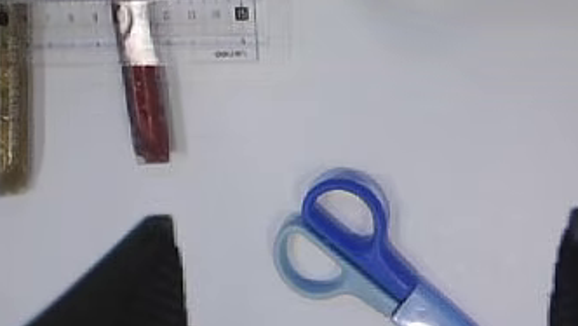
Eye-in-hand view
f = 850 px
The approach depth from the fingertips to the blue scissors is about 16.8 cm.
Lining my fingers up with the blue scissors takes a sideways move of 0.8 cm to the right.
